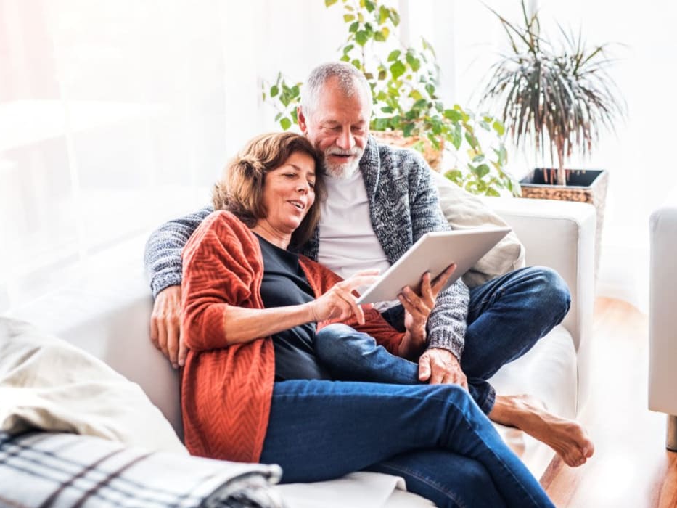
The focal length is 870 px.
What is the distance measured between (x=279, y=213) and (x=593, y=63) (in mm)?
1747

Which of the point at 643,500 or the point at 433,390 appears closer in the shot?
the point at 433,390

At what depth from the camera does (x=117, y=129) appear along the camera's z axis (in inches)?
95.0

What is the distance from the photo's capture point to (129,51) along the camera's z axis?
2431 mm

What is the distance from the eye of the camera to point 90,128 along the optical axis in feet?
7.61

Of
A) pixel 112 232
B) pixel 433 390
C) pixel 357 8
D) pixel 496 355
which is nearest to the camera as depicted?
pixel 433 390

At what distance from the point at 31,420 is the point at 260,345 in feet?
2.00

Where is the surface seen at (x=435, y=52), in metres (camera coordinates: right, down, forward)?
(0.41, -0.85, 3.68)

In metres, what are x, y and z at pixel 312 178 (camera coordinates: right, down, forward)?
(-0.06, -0.18, 2.07)

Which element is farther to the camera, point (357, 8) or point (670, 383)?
point (357, 8)

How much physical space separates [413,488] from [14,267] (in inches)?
46.1

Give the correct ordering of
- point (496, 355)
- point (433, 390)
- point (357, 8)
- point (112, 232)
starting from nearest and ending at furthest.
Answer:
point (433, 390) < point (496, 355) < point (112, 232) < point (357, 8)

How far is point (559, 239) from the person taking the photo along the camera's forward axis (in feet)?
7.85

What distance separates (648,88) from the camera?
357 centimetres

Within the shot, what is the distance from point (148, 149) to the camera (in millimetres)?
2540

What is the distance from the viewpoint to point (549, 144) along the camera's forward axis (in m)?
3.22

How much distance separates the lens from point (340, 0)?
3133 mm

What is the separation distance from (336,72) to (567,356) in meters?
0.94

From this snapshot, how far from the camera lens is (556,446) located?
6.22ft

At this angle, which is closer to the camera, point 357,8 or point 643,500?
point 643,500

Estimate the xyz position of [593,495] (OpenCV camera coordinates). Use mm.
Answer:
(657, 621, 2229)

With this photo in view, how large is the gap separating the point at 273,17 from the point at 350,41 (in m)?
0.40

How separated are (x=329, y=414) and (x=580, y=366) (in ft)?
3.54
